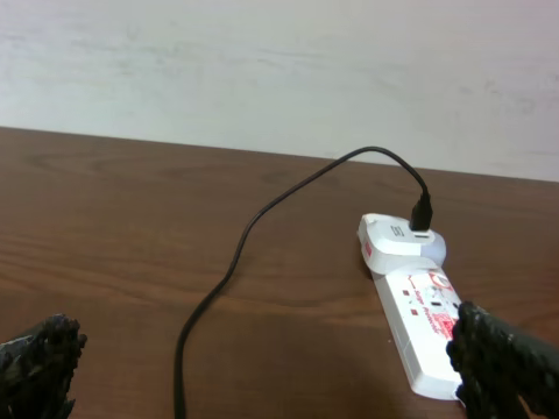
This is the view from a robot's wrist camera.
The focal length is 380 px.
[request] how far left-right is the white adaptor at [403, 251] relative to the hand
[reply] From here, 12.9 centimeters to the right.
[request] Guess how far the white adaptor is from the lens.
[reply] Estimated at 32.9 centimeters.
